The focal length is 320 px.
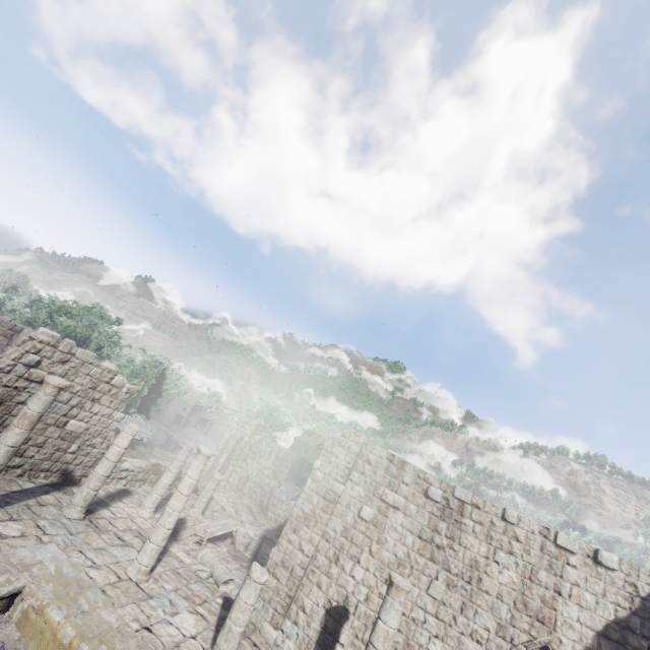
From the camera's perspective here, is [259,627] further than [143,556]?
Yes

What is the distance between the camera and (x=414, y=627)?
9.69 meters

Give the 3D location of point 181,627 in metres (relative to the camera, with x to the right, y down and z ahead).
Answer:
(-3.90, 8.19, 8.81)

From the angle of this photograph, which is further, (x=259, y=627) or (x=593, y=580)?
(x=259, y=627)

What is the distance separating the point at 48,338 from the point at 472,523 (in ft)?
51.7

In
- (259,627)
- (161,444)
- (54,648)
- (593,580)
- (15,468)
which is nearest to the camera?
(54,648)

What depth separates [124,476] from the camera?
15.8 metres

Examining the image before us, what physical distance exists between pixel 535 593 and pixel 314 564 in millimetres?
6681

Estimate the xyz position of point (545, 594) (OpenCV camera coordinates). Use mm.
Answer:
(6330, 7726, 9312)

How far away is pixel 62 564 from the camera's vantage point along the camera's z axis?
8.23 meters

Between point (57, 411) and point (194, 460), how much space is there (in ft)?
19.9

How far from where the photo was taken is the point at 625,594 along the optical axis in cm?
893

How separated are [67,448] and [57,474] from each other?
1121mm

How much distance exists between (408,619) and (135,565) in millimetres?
8378

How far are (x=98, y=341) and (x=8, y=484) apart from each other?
2631 centimetres

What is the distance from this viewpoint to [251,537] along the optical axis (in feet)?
58.2

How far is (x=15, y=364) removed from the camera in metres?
10.7

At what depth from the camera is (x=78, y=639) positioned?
649cm

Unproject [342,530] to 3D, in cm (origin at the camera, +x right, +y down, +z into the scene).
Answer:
(62, 715, 1130)

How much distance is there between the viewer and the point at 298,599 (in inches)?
424

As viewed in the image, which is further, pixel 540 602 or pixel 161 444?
pixel 161 444

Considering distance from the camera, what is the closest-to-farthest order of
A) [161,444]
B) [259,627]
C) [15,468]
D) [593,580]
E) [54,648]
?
[54,648] → [593,580] → [259,627] → [15,468] → [161,444]

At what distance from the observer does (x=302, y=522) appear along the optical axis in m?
11.5
